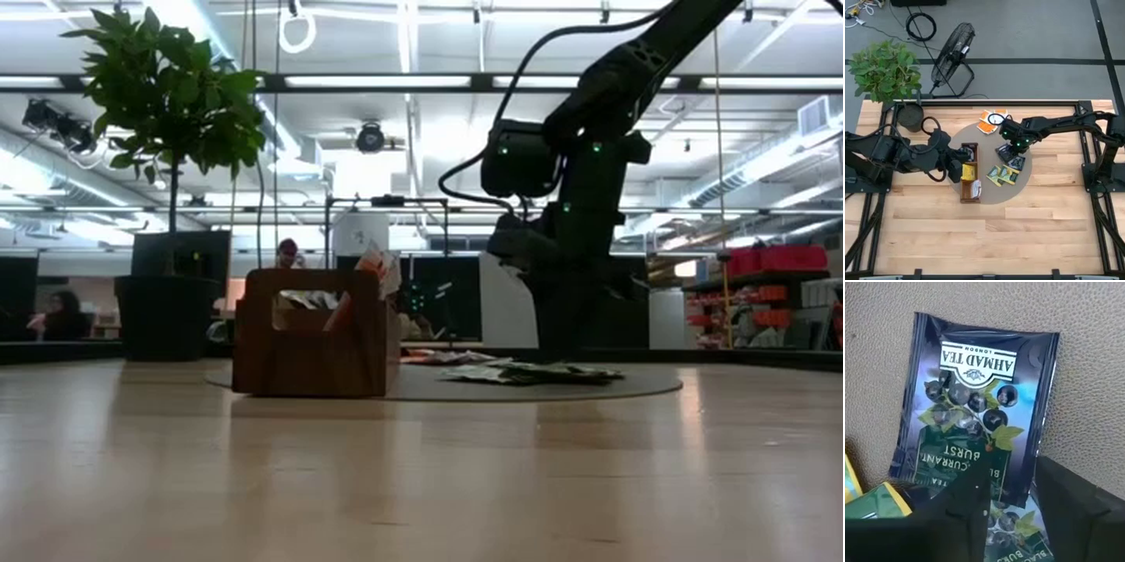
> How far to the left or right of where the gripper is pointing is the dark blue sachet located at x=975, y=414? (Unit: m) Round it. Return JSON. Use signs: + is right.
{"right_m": -0.02}
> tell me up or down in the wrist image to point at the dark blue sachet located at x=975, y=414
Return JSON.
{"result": "up"}
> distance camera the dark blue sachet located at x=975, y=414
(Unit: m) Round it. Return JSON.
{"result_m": 0.11}
